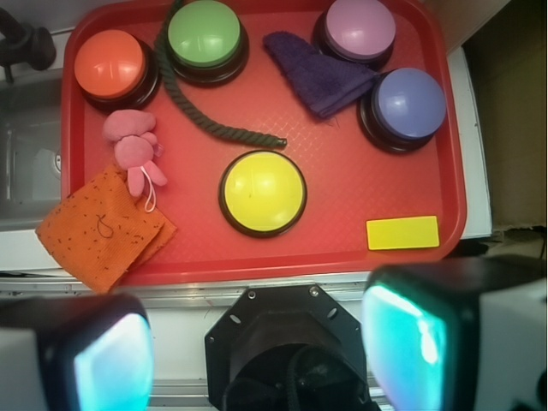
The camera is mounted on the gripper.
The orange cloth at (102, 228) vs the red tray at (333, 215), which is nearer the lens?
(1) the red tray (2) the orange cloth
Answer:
2
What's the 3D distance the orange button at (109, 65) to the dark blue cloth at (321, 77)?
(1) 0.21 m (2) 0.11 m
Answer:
1
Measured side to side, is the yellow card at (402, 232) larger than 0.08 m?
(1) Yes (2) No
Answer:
2
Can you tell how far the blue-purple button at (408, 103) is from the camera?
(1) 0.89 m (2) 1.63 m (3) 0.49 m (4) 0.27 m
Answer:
4
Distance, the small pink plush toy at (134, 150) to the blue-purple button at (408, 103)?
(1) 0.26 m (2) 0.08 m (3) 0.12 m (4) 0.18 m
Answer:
1
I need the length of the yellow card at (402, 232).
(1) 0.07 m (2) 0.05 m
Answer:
1
